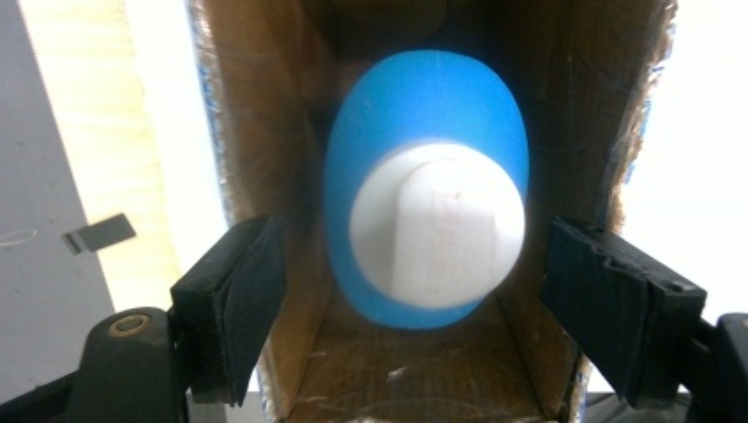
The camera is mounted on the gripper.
1. For a two-finger grasp, how wide is the white cap located at 438,214 in centimetres? Digits only.
3.0
2. Let me know the depth of the white cap located at 438,214. Give it in centimetres. Digits only.
6.2
3. Give me the range from the camera to the brown cardboard box located at 491,369. Give it in centimetres. Digits only.
14.6
